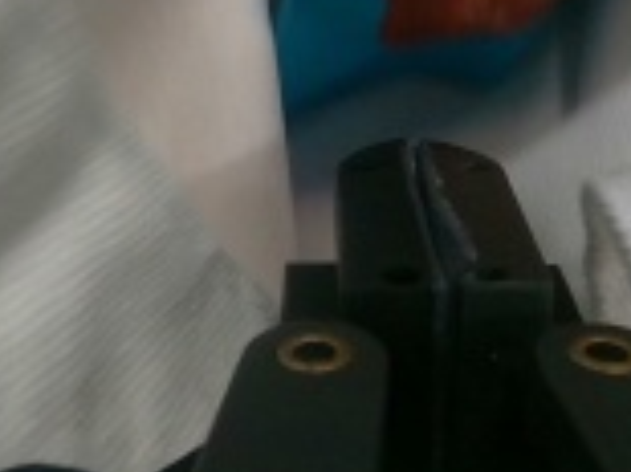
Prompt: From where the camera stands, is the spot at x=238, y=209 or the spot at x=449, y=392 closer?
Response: spot at x=449, y=392

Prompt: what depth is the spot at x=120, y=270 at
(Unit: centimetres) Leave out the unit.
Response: 11.6

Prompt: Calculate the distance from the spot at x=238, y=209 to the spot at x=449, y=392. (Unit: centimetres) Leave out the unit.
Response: 6.4

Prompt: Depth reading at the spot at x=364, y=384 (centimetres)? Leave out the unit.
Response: 7.4

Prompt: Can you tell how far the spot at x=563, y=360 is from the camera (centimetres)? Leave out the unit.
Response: 7.7

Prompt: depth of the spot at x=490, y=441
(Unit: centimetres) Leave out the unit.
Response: 8.6

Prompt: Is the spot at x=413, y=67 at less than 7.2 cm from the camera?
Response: nope

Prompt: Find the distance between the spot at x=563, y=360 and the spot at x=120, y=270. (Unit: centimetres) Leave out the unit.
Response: 6.2

